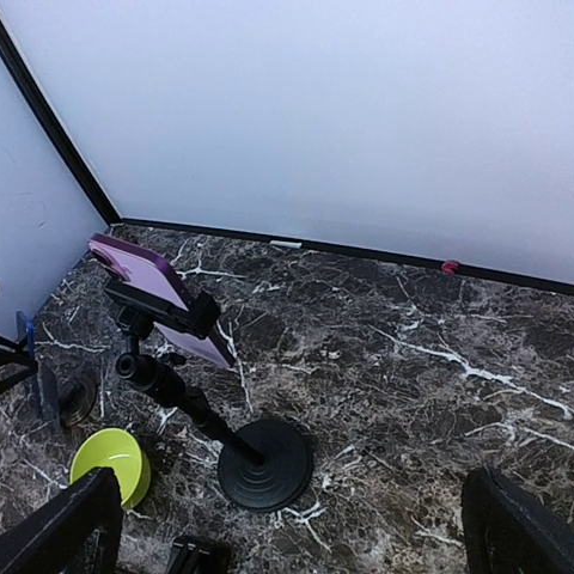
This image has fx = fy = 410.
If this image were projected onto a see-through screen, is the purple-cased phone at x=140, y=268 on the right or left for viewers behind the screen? right
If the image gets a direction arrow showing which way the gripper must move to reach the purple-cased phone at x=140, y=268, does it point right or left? left
